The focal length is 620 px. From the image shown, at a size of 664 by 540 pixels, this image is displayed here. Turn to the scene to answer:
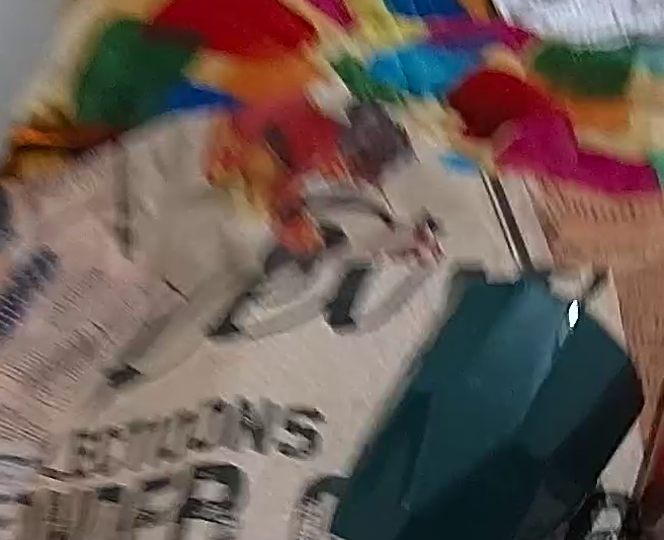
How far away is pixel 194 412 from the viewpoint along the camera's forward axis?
240 millimetres

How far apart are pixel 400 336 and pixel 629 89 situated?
535 millimetres

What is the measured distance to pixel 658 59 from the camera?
645 millimetres

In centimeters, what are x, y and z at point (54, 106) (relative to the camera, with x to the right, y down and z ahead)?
(-31.2, -19.5, 63.5)

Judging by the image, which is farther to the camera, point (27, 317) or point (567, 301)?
point (27, 317)

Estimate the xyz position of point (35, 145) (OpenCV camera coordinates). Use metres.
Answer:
(-0.339, -0.157, 0.649)

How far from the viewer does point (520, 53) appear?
0.683m

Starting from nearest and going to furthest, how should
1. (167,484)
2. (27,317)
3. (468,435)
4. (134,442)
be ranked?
(468,435)
(167,484)
(134,442)
(27,317)

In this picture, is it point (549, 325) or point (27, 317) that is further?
point (27, 317)

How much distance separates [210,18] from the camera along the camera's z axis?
0.578 meters

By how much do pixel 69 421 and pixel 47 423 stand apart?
0.060m

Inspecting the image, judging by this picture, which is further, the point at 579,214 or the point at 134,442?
the point at 579,214

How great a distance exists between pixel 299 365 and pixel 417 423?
99mm

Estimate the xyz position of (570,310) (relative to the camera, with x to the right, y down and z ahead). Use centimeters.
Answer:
(6.5, 1.0, 16.3)

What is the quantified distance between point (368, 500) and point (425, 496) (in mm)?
17

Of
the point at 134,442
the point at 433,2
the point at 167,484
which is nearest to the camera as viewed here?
the point at 167,484

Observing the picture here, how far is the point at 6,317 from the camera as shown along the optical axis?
16.39 inches

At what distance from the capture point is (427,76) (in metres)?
0.668

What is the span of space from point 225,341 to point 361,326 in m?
0.059

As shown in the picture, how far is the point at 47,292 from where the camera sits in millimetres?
449

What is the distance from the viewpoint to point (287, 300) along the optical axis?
0.279 metres

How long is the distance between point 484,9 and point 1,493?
858 millimetres

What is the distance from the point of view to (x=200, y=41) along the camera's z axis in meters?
0.561
